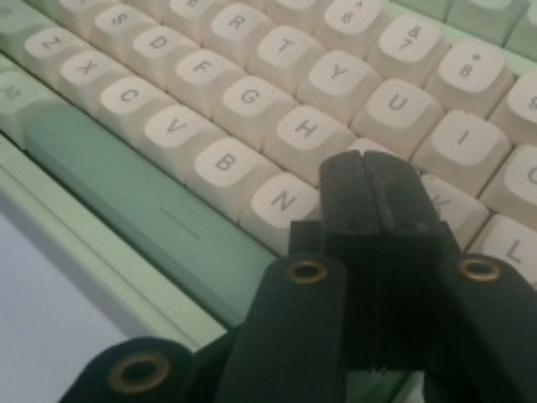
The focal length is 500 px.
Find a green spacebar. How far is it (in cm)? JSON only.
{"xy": [197, 247], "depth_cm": 11.0}
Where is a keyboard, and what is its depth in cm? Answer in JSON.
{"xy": [176, 56], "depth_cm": 14.3}
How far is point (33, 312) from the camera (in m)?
0.134
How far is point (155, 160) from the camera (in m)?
0.129
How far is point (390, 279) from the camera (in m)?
0.077
